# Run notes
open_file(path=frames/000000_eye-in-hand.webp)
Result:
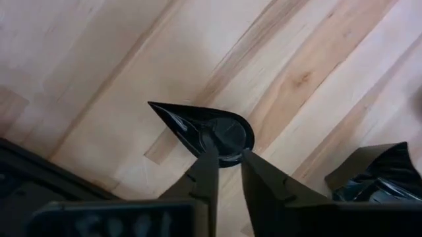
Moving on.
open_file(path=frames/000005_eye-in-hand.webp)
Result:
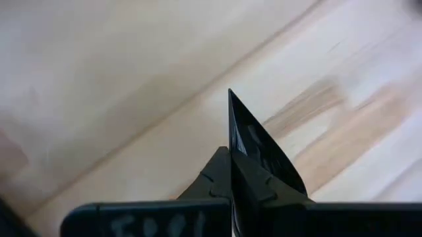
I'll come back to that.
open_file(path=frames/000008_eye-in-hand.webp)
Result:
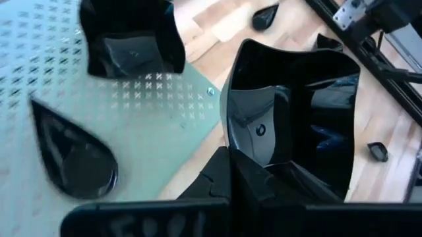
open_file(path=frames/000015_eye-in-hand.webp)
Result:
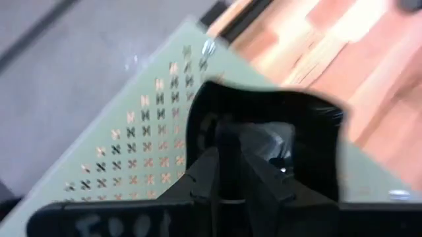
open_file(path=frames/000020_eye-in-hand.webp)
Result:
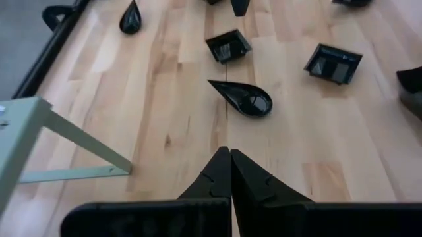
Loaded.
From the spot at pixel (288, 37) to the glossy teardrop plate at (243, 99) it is 0.159 meters.
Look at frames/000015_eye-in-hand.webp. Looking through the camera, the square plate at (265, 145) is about 0.130 meters away.
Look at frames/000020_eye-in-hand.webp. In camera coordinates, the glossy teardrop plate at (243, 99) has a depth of 0.297 meters.
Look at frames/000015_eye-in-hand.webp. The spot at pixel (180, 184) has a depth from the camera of 0.067 meters.
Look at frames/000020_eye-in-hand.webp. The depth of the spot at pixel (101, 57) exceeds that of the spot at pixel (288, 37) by 0.058 meters.
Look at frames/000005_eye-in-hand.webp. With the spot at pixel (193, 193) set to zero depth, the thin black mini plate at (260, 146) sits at 0.054 meters.
